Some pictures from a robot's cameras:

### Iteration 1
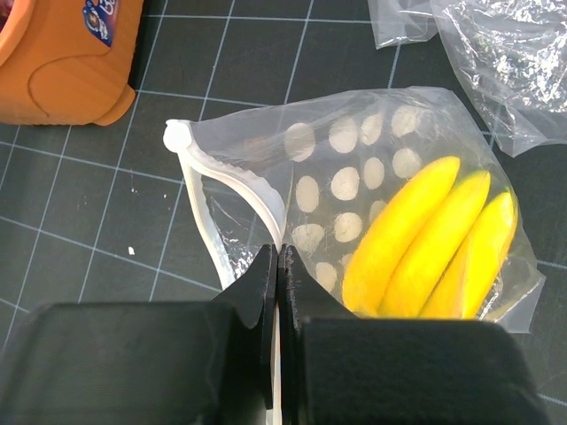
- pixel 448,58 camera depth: 32.7 centimeters.

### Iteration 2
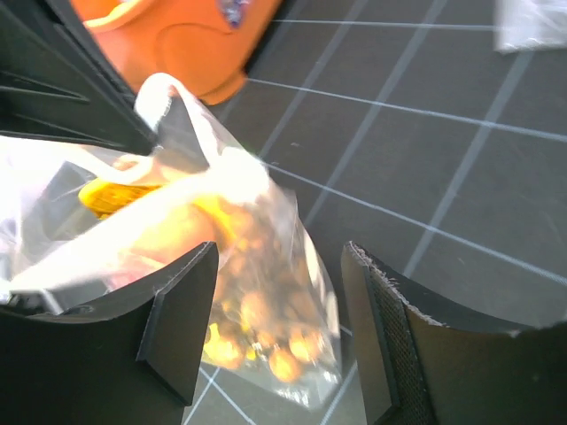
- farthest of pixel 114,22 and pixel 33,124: Pixel 114,22.
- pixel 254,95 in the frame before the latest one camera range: 40.3 centimeters.
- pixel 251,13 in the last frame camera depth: 45.5 centimeters.
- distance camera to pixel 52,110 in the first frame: 39.1 centimeters.
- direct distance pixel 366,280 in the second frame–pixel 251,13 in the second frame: 45.4 centimeters.
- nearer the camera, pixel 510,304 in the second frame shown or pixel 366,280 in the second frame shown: Pixel 366,280 in the second frame shown.
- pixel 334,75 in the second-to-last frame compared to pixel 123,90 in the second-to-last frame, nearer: Pixel 334,75 in the second-to-last frame.
